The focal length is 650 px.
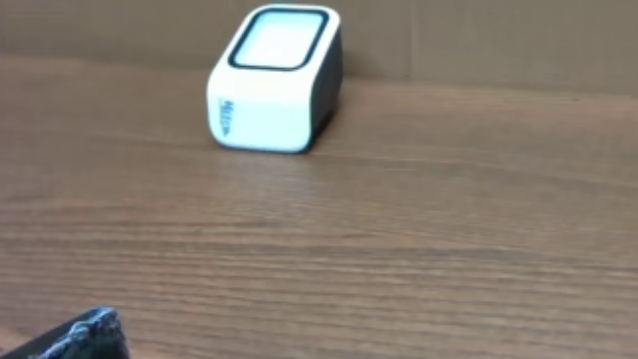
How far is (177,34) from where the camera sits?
732 millimetres

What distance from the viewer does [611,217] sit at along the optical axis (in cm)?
41.5

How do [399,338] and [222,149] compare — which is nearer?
[399,338]

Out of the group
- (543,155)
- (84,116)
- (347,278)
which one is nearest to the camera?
(347,278)

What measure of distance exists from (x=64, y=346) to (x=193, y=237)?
0.369 m

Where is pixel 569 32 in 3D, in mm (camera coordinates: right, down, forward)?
(234, -136, 564)

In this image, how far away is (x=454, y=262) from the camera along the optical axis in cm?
39.8

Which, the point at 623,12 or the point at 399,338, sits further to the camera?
the point at 623,12

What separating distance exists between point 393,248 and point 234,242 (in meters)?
0.104

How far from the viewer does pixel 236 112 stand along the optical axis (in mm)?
534

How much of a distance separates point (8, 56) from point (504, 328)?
0.694 meters

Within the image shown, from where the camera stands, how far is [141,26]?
0.746 m

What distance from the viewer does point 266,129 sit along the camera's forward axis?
0.533 meters

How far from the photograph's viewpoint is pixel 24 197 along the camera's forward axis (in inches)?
20.66

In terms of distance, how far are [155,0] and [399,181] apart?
1.271ft

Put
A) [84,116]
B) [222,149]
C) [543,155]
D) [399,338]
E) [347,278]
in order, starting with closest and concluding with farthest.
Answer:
1. [399,338]
2. [347,278]
3. [543,155]
4. [222,149]
5. [84,116]

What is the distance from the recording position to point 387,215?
1.471 feet

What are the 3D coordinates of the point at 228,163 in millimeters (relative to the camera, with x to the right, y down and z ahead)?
(-69, -14, 538)

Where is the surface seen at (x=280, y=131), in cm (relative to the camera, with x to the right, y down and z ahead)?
(-2.9, -3.9, 53.0)

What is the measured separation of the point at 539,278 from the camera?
375mm

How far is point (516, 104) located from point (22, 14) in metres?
0.584

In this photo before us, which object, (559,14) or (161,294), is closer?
(161,294)

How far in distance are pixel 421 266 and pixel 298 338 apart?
8.7 centimetres
